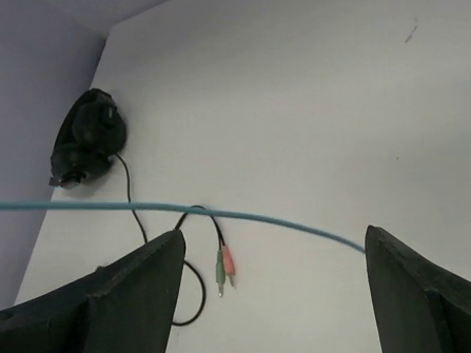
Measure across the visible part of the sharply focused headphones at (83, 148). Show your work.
True size ≈ 15.2 cm
Edges: (60, 185), (113, 102)
Size in pixels = sqrt((113 - 60)^2 + (185 - 102)^2) = 98 px
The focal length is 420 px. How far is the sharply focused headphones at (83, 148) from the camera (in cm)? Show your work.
Depth = focal length * true size / size in pixels = 420 * 15.2 / 98 = 65.1 cm
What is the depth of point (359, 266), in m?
0.339
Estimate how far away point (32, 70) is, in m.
0.783
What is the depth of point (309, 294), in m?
0.360
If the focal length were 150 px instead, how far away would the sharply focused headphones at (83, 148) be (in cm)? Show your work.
Depth = focal length * true size / size in pixels = 150 * 15.2 / 98 = 23.3 cm
